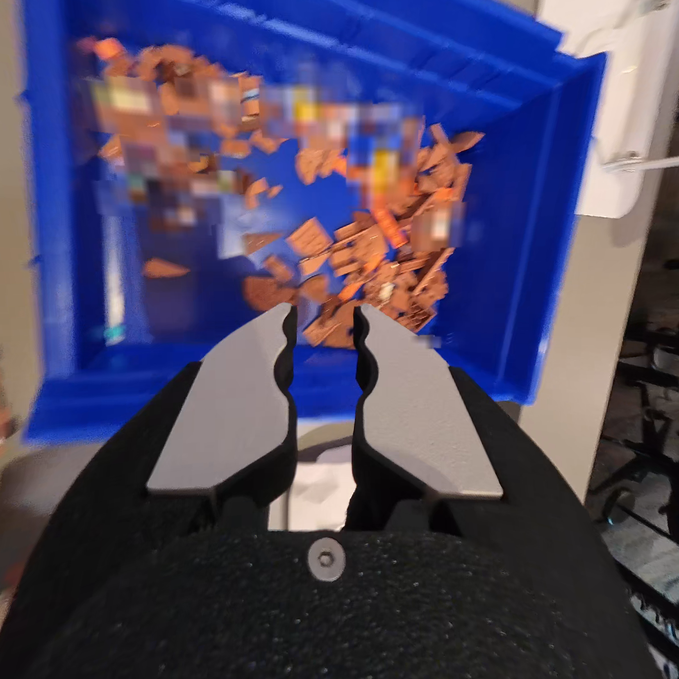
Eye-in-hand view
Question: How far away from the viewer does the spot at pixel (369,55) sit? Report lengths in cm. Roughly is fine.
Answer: 19 centimetres.

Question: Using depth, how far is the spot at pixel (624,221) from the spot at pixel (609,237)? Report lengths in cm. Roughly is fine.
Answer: 3 centimetres.

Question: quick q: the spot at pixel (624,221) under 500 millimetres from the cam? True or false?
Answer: True.

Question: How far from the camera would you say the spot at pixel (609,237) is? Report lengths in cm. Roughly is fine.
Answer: 37 centimetres.

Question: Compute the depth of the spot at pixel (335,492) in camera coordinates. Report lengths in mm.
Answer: 275 millimetres.

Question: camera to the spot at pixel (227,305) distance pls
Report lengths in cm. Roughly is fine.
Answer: 24 centimetres.

